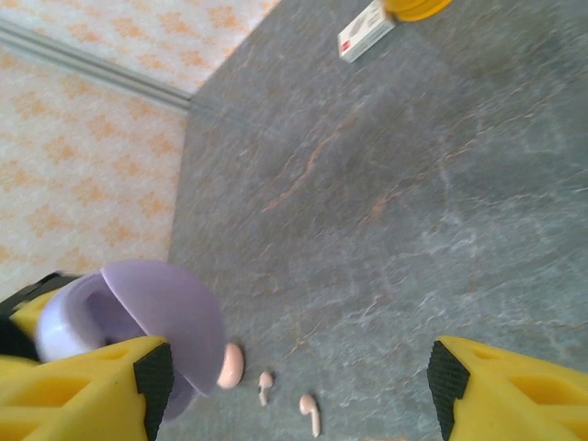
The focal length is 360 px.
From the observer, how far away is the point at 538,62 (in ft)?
0.70

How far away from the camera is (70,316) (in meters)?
0.09

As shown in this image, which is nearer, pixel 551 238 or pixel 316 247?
pixel 551 238

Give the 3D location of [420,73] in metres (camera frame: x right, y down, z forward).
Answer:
(0.097, -0.114, 0.284)

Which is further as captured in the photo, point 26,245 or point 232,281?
point 26,245

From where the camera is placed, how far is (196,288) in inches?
4.49

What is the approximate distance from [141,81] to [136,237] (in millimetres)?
345

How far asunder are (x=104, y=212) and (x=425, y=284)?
27.07 inches

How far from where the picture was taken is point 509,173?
0.21 metres

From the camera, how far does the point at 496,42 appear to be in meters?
0.24

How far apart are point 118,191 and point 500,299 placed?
74.5 centimetres

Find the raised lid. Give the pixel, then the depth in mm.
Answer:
[170, 317], 102 mm

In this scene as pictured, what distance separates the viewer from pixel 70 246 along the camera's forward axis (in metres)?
0.69

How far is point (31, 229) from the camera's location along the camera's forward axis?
654 millimetres

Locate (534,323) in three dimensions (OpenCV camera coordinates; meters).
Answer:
(0.126, 0.057, 0.190)

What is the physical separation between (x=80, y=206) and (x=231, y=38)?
17.25 inches

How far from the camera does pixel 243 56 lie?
0.59 meters

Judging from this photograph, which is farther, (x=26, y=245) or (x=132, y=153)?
(x=132, y=153)
